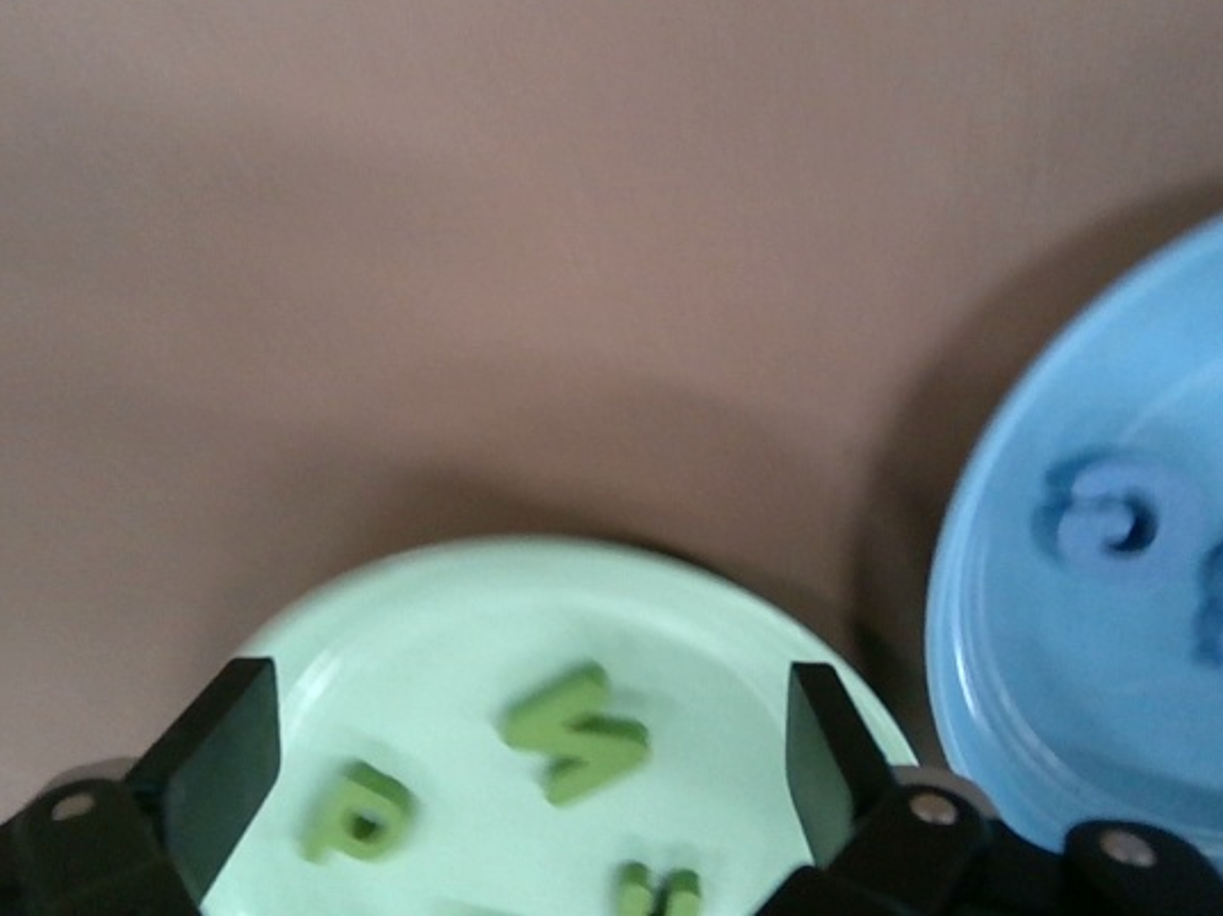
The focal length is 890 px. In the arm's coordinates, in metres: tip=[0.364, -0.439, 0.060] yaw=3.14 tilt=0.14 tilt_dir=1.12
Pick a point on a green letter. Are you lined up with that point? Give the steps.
Green letter: pixel (559, 723)
Spot straight below the gripper: (559, 584)
Offset right in the picture ≈ -0.002 m
Offset up in the picture ≈ -0.043 m
Picture right, in the arm's axes = (cos(yaw), sin(yaw)) = (cos(3.14), sin(3.14)) = (-1.000, 0.002)
Picture up, in the arm's axes = (-sin(yaw), cos(yaw)) = (-0.002, -1.000)
Move = offset right × picture right + offset up × picture up = -0.002 × (-1.000, 0.002) + (-0.043) × (-0.002, -1.000) = (0.002, 0.043) m
Goal = tip + move = (0.364, -0.439) + (0.002, 0.043) = (0.366, -0.396) m
Length of the move = √(0.002² + 0.043²) = 0.043 m
Lined up (within 0.02 m)? 0.043 ≥ 0.02, so no
